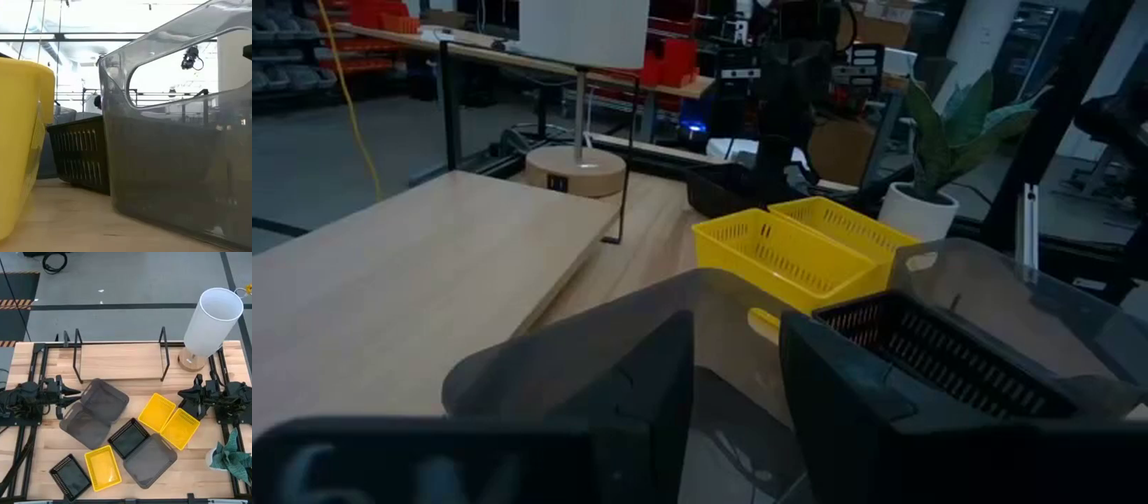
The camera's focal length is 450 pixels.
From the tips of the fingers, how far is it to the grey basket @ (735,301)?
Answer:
Roughly 252 millimeters.
